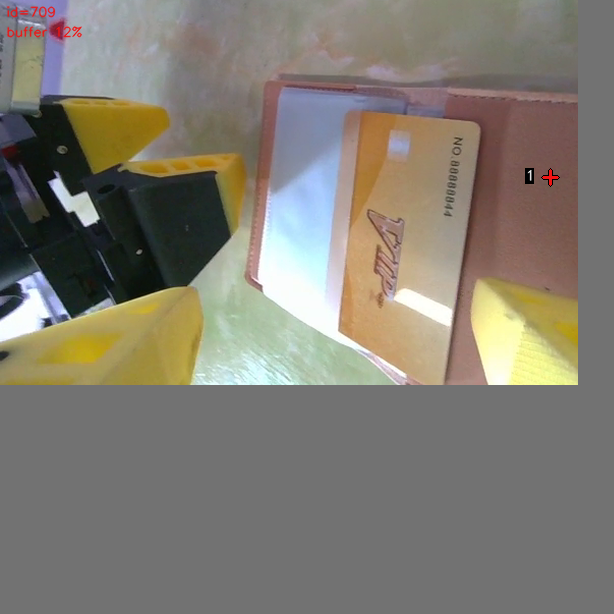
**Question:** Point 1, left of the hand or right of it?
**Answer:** right

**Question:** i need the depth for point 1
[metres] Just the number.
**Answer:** 0.109

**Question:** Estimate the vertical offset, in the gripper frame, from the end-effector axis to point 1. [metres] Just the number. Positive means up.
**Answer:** +0.018

